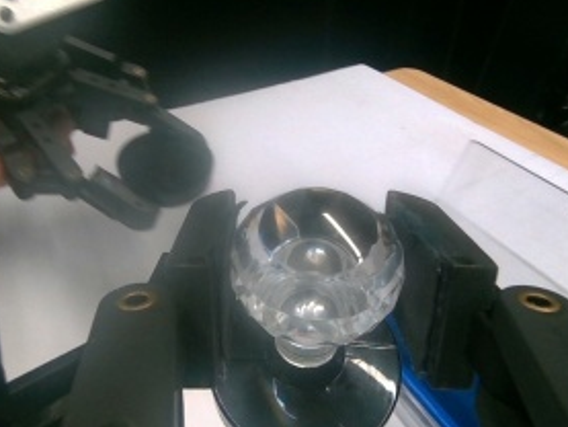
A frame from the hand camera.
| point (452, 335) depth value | 78 millimetres |
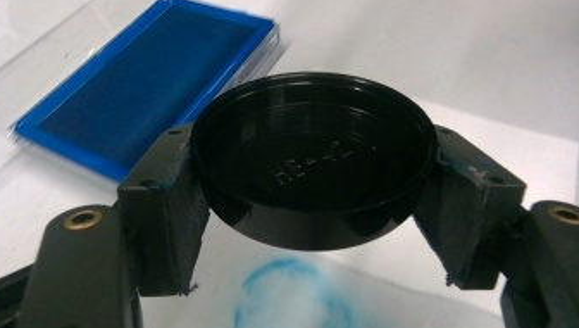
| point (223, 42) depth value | 225 millimetres |
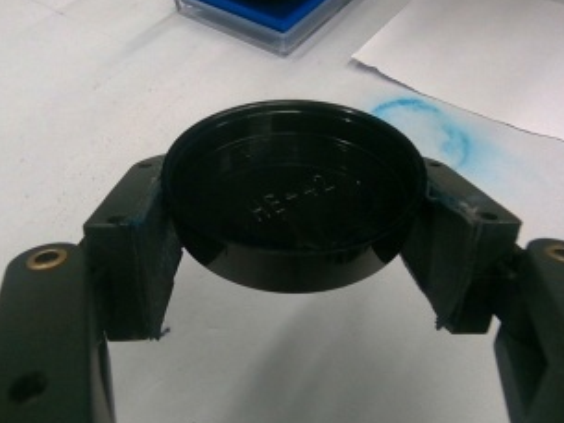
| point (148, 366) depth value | 133 millimetres |
